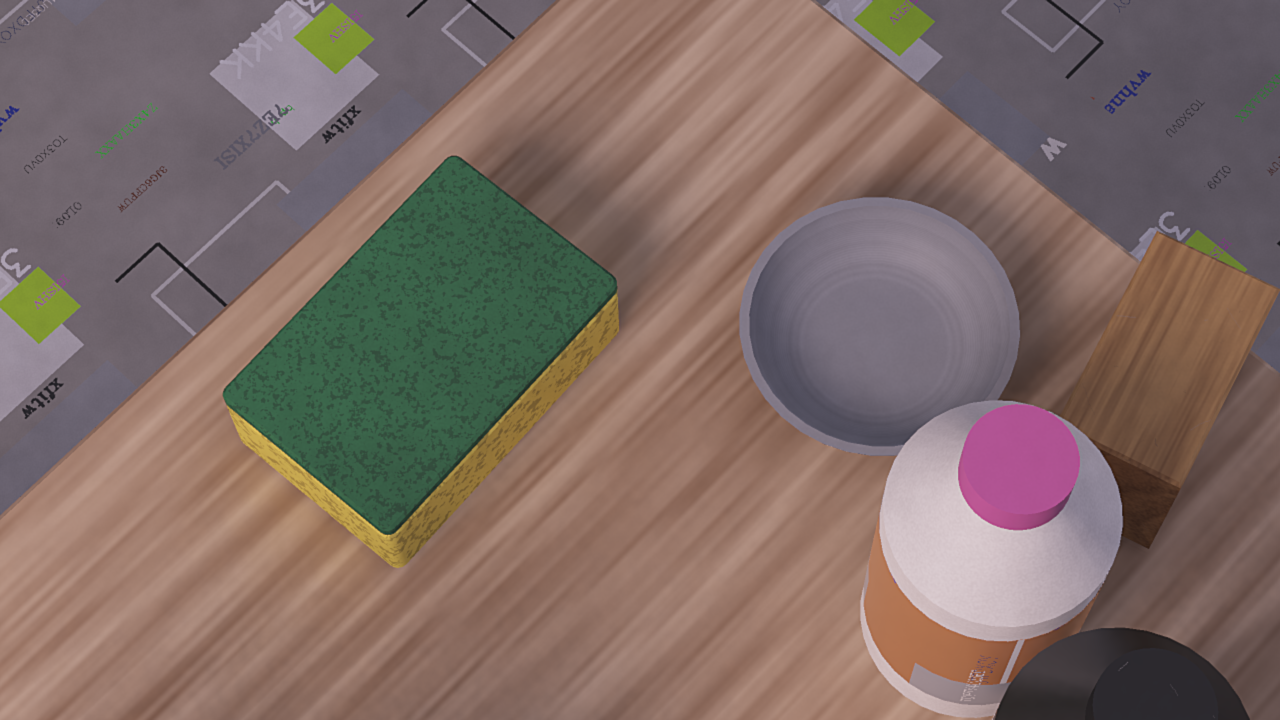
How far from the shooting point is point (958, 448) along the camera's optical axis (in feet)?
2.360

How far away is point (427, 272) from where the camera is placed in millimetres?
826

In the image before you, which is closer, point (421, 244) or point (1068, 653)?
point (1068, 653)

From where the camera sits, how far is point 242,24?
1.789 meters

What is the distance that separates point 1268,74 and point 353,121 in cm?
59.4

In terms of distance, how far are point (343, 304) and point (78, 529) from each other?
10.9 cm

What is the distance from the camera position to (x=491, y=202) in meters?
0.835

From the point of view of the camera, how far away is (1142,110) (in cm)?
175.8

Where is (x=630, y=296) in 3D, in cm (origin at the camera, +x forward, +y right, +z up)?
(86.5, -0.3, 2.0)

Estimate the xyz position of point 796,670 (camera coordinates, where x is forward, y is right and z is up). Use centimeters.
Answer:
(81.8, 4.7, -9.3)

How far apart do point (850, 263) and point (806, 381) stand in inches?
1.67

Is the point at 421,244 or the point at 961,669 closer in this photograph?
the point at 961,669

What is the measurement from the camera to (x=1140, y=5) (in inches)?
70.35

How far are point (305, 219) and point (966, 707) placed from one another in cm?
100.2

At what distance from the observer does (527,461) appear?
33.24 inches

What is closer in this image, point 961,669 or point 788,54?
point 961,669

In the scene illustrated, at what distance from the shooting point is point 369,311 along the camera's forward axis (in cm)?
82.2
